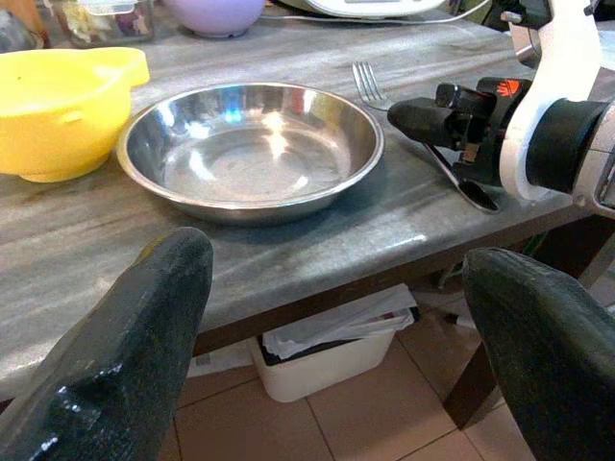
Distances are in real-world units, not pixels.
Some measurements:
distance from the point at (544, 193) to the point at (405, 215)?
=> 8.2 cm
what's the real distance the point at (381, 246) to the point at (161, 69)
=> 31.8 cm
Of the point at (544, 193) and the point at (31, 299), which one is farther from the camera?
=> the point at (544, 193)
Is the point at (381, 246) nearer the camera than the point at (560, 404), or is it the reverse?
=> the point at (560, 404)
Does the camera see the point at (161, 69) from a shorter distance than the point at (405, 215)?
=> no
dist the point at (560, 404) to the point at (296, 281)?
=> 14.3 cm
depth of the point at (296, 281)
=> 19.9 cm
